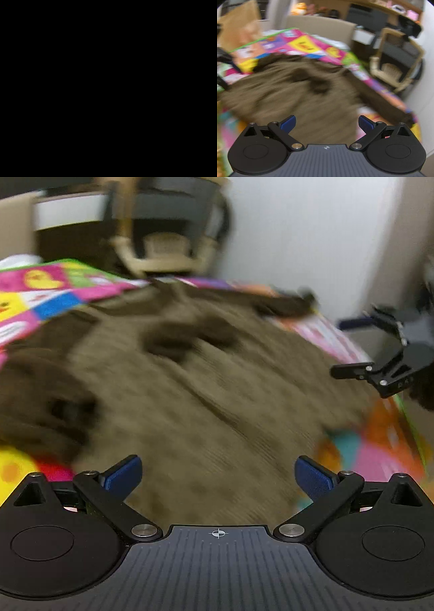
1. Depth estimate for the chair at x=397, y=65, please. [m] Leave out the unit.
0.791
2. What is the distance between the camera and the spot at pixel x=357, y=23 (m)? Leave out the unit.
1.341
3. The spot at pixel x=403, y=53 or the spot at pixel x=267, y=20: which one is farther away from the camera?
spot at pixel x=267, y=20
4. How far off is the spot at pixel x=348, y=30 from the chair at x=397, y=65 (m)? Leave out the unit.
0.769
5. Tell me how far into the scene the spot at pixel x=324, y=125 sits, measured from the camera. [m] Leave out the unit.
0.205
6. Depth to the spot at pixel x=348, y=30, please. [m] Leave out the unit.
1.141
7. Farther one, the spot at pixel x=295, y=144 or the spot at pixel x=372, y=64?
spot at pixel x=372, y=64
